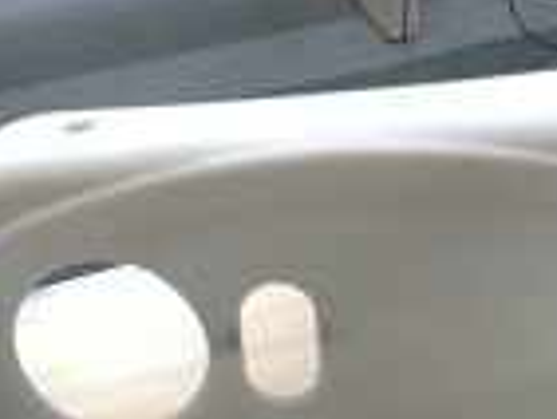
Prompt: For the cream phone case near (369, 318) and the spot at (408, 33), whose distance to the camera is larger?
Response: Looks like the spot at (408, 33).

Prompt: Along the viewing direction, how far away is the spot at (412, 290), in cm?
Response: The spot at (412, 290) sits about 7.9 centimeters away.

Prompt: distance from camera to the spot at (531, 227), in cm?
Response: Somewhere near 7.6 centimeters.

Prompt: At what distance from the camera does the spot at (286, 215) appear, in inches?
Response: It's 2.9 inches away.

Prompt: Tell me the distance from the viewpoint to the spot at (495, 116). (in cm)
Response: That's 7.4 centimeters.

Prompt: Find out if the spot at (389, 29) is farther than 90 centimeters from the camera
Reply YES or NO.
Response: YES

